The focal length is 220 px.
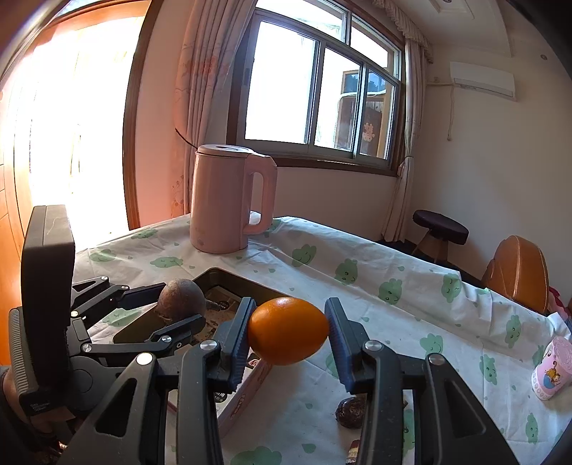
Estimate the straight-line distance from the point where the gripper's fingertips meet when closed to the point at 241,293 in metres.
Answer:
0.212

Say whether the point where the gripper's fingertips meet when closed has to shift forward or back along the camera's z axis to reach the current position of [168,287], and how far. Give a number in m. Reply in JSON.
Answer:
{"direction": "forward", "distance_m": 0.039}

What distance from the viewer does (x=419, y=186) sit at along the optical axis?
2095 millimetres

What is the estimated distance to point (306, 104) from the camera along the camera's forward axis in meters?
1.284

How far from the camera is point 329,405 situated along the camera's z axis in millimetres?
186

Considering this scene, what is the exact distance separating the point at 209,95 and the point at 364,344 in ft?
3.467

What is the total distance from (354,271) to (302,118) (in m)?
1.305

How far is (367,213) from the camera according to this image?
78.48 inches

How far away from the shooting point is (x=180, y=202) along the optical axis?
3.049 feet

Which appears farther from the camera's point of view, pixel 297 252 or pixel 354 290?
pixel 297 252

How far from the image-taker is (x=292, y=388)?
20.5 centimetres

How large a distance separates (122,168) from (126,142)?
13.0 centimetres

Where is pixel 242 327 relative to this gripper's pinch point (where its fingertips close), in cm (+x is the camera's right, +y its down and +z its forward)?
(-2.2, -0.1, -3.8)

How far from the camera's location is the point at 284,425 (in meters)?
0.163

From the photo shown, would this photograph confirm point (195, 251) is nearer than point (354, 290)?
No

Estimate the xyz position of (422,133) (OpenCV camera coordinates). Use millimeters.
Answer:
(1512, -1271, 1894)

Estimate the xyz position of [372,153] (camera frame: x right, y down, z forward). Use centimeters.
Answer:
(82.7, -90.8, 191.3)

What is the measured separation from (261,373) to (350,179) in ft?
5.619

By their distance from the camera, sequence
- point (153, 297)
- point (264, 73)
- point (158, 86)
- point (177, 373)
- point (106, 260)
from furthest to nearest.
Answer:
point (264, 73)
point (158, 86)
point (106, 260)
point (153, 297)
point (177, 373)

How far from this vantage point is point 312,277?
404 mm

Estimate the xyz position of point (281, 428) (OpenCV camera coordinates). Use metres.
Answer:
(-0.007, 0.177, 0.159)

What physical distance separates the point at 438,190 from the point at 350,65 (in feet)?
5.137

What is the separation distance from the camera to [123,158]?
0.760 m

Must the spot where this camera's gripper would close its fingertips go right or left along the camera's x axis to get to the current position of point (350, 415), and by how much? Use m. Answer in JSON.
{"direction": "right", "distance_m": 0.058}

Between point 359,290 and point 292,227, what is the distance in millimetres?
202

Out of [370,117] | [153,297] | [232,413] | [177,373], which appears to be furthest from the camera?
[370,117]

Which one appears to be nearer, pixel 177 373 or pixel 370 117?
pixel 177 373
